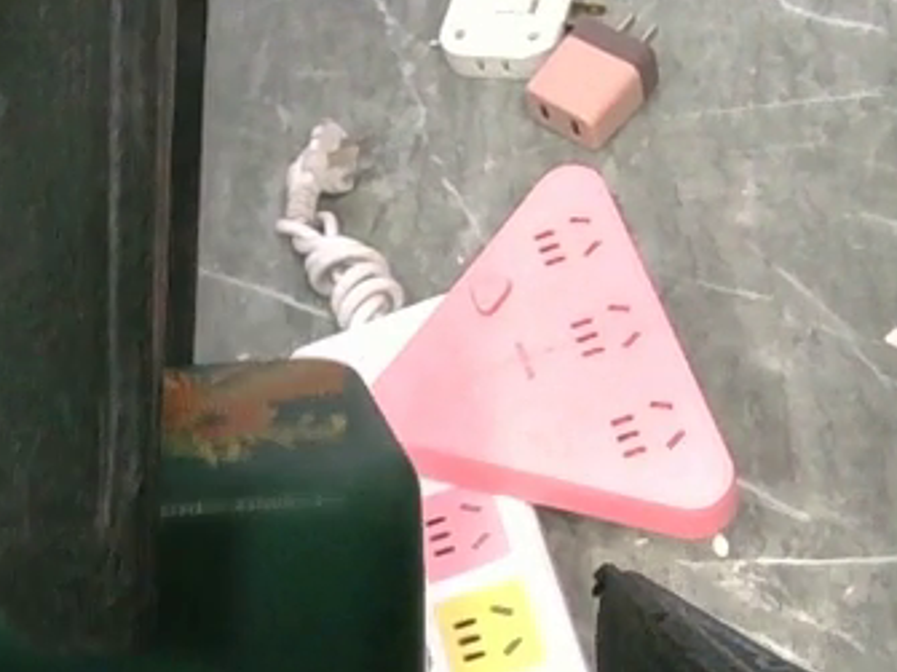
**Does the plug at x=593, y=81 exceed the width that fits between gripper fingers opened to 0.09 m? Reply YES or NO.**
NO

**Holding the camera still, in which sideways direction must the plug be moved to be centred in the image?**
left

